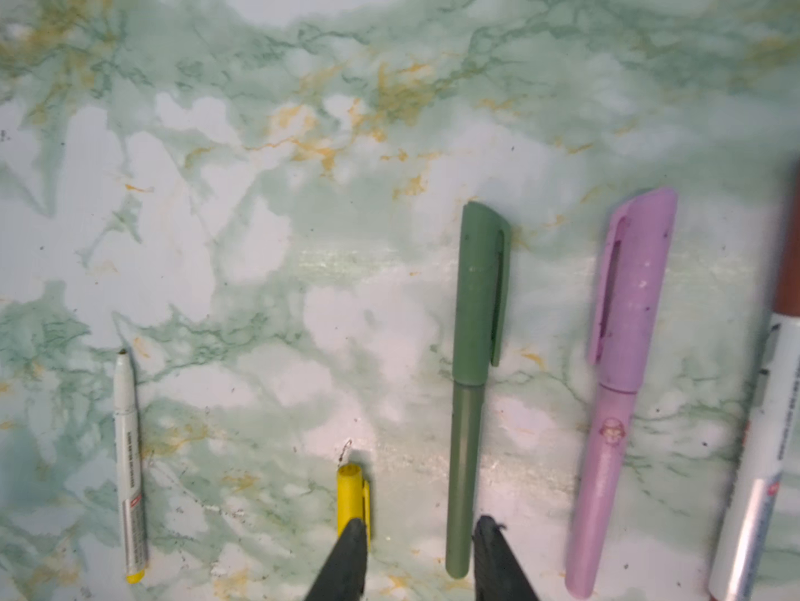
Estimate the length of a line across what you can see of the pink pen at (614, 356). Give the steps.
Actual size: about 13.5 cm
Edges: (569, 590), (647, 192)
Size in pixels = sqrt((647 - 569)^2 + (590 - 192)^2) = 406 px
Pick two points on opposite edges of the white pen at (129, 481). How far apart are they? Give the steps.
Actual size: about 12.9 cm
Edges: (120, 351), (136, 582)
Size in pixels = sqrt((136 - 120)^2 + (582 - 351)^2) = 232 px
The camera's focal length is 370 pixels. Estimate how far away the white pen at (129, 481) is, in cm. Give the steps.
Depth = focal length * actual size / size in pixels = 370 * 12.9 / 232 = 20.6 cm
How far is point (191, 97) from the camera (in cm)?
15.3
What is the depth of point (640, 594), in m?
0.141
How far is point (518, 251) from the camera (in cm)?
13.0
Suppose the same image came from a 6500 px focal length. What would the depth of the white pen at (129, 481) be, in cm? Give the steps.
Depth = focal length * actual size / size in pixels = 6500 * 12.9 / 232 = 361.4 cm
